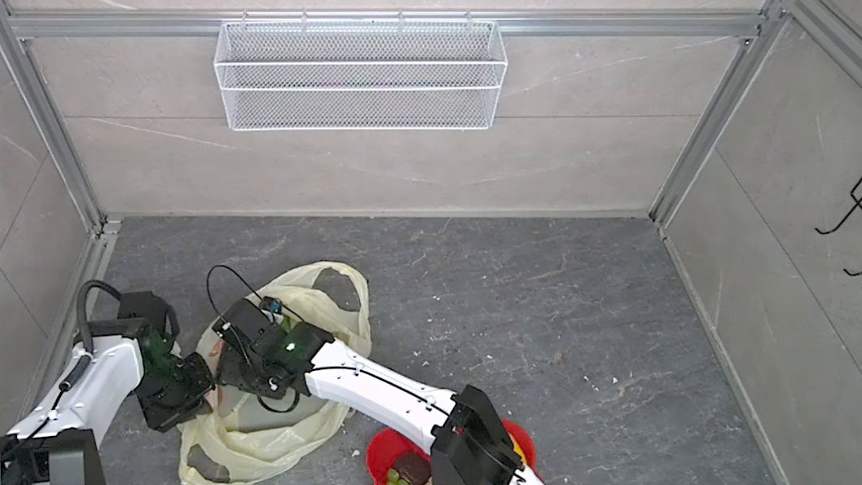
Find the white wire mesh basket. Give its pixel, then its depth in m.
(265, 84), 0.952 m
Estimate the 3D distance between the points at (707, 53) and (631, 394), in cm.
57.9
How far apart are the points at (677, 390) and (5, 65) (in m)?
1.22
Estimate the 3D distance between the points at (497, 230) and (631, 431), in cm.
45.6
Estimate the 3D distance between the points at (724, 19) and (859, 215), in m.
0.35
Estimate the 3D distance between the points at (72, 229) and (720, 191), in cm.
124.5
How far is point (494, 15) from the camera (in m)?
0.92
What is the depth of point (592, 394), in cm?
98.2
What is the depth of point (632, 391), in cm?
98.6
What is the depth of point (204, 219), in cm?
123.8
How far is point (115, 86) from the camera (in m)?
1.04
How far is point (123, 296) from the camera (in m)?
0.75
